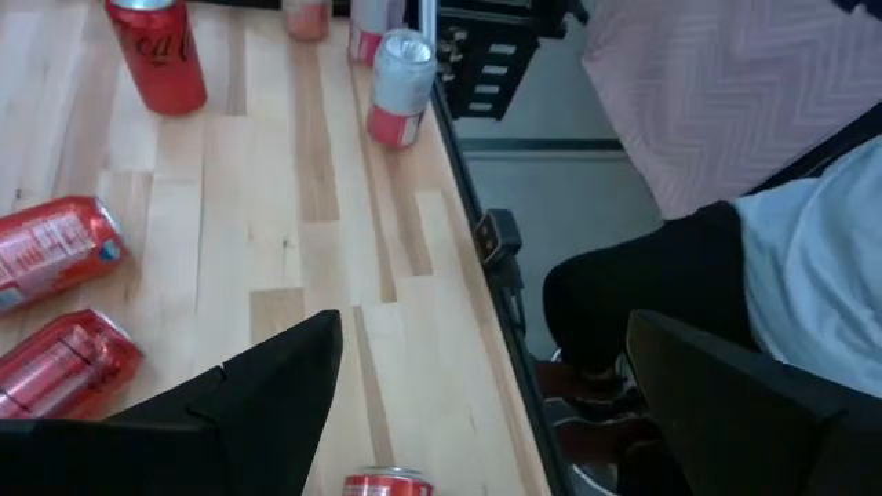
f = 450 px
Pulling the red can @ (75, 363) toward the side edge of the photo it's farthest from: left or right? right
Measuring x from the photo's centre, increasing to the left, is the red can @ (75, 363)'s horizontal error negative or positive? positive
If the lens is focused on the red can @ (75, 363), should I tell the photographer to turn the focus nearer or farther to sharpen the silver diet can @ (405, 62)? farther
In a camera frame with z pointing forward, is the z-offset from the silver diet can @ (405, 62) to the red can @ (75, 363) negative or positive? negative
